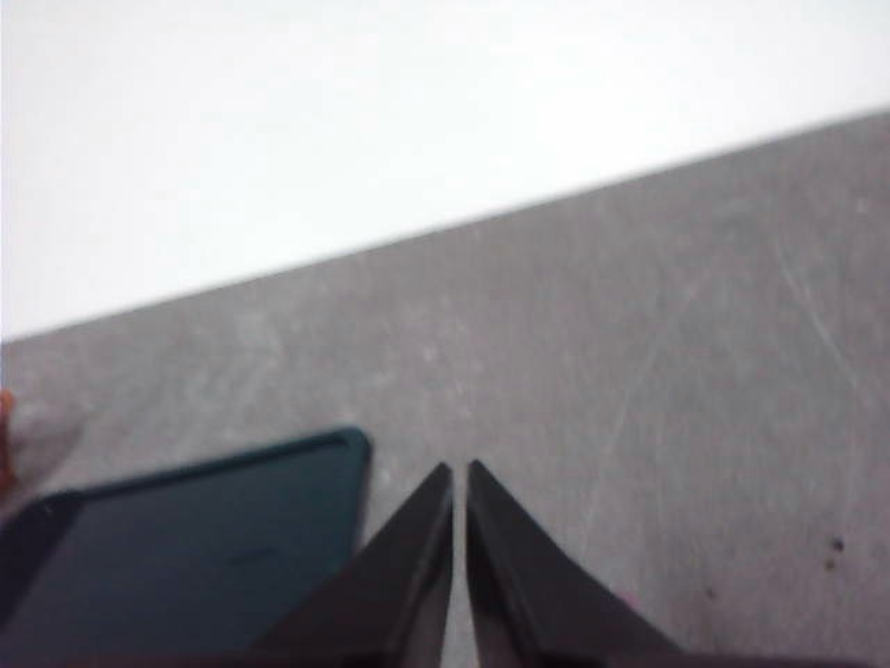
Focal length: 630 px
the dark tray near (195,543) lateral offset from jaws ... left 15.8 cm
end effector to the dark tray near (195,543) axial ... 20.5 cm
